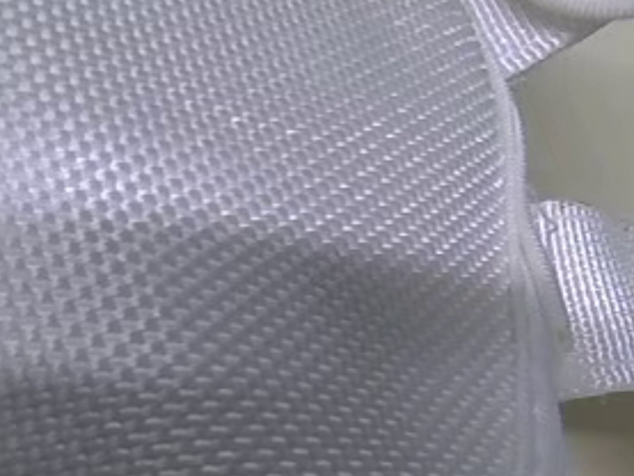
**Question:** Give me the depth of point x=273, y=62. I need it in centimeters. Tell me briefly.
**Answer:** 8.4cm from the camera.

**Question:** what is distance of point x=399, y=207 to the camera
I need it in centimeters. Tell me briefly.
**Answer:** Around 8.4cm.

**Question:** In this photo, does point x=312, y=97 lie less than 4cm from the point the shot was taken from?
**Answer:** No.

